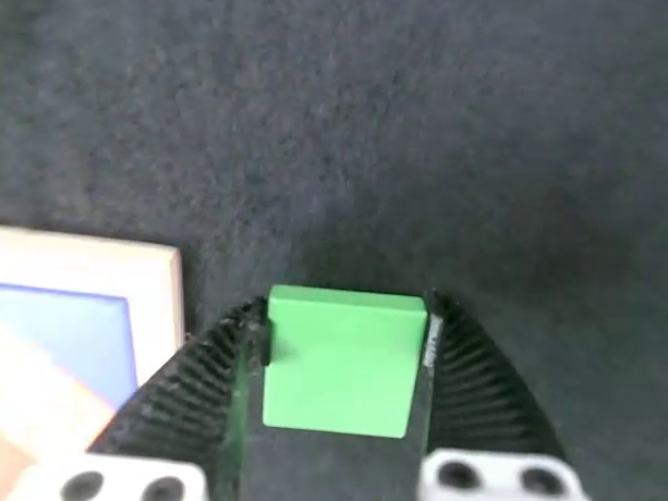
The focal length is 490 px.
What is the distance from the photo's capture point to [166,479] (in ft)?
0.246

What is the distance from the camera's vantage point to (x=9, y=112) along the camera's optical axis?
117mm

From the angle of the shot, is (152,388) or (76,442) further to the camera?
(76,442)

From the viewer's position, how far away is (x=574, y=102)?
0.370ft

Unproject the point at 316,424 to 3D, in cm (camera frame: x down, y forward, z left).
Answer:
(4.7, 13.5, 0.5)

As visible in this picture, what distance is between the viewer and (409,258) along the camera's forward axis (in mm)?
133

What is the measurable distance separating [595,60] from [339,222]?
0.224 feet

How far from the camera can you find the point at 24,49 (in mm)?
110

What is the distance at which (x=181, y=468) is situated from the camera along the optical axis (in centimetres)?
7.6

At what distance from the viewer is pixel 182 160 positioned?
121 mm

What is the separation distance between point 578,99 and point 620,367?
0.273 ft

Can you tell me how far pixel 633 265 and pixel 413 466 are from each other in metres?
0.095

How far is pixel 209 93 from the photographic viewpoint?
11.3cm

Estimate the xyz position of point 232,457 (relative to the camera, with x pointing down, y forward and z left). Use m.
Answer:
(0.037, 0.088, 0.018)

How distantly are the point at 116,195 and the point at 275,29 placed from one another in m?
0.058

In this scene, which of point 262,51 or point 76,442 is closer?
point 262,51

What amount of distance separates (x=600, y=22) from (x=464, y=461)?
0.304 feet

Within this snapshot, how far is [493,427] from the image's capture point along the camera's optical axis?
0.290ft

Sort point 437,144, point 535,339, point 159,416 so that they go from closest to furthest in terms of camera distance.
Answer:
point 159,416 < point 437,144 < point 535,339

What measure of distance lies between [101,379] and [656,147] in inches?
6.37

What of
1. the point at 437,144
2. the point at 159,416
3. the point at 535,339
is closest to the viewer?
the point at 159,416

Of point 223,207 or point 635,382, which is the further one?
point 635,382

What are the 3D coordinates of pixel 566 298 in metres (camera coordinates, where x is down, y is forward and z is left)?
(0.013, 0.137, -0.064)
